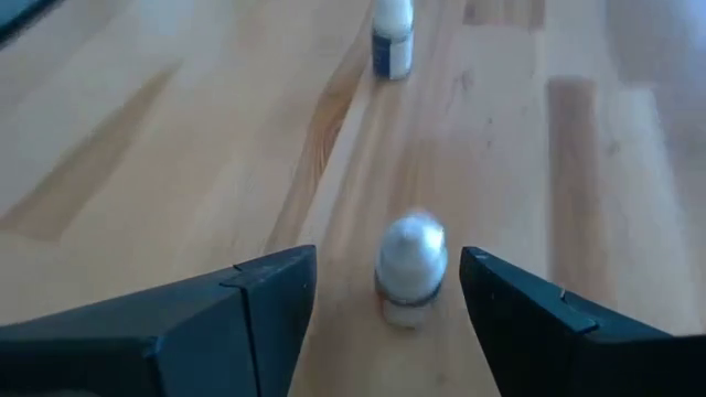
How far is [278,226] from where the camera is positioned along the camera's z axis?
13.8 cm

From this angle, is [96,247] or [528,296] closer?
[528,296]

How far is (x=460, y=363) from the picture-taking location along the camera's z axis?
0.11 metres

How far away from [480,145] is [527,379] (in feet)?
0.34

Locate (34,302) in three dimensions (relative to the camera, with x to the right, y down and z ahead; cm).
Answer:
(-11.8, 3.7, 12.8)

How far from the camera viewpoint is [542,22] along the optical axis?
19.7cm

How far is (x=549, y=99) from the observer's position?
6.49 inches

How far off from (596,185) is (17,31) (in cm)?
34.2

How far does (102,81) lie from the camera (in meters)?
0.20

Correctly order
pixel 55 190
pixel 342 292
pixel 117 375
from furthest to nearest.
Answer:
pixel 55 190
pixel 342 292
pixel 117 375

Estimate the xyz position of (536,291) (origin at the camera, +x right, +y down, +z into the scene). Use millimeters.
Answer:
(37, 19, 74)

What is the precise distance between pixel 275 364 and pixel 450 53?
173 mm

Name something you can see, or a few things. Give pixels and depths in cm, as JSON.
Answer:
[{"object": "tiny food coloring bottle", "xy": [410, 265], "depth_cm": 8.8}]

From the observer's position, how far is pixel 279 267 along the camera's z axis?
0.273 ft

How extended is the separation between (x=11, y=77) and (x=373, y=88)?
207mm

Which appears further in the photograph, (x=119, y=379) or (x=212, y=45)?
(x=212, y=45)

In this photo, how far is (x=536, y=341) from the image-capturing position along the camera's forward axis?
68mm

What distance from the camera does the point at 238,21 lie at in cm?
21.8
